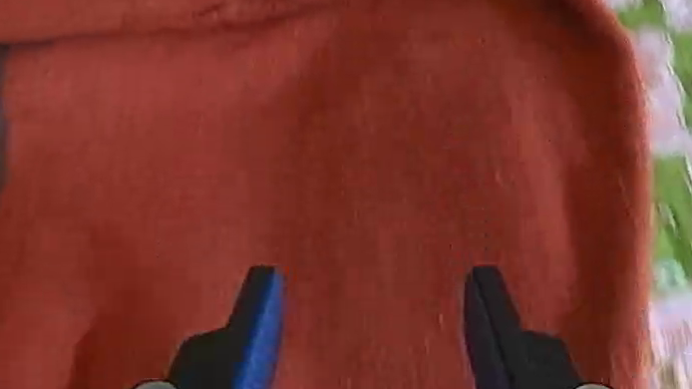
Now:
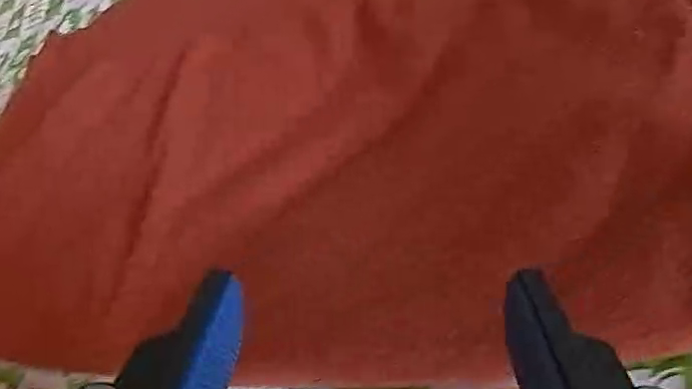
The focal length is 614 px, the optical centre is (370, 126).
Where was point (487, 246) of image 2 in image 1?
out of view
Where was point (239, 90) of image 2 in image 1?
out of view
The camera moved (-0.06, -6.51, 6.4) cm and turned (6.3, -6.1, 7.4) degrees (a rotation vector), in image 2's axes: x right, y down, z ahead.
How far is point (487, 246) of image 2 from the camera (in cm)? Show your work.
Same point in image 1: out of view, so can't triangulate
Depth by eye ≈ 18.3 cm
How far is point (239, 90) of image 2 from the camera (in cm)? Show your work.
Same point in image 1: out of view, so can't triangulate
Depth by eye ≈ 27.5 cm
